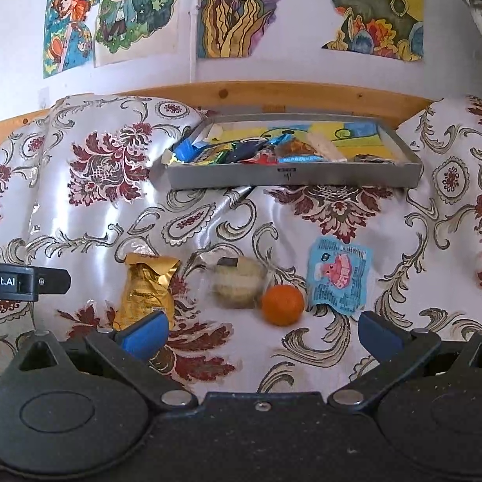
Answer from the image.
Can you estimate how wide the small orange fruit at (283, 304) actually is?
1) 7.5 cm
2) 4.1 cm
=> 2
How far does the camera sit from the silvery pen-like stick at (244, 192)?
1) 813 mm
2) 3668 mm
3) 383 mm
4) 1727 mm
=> 3
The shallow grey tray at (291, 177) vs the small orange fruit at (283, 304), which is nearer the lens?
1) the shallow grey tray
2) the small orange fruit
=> 2
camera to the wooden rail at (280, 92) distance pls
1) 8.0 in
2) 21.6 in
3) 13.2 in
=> 2
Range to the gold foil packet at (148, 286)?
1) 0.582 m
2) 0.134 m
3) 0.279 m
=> 3
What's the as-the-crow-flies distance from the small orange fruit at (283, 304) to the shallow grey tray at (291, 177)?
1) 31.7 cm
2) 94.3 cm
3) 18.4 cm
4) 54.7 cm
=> 3
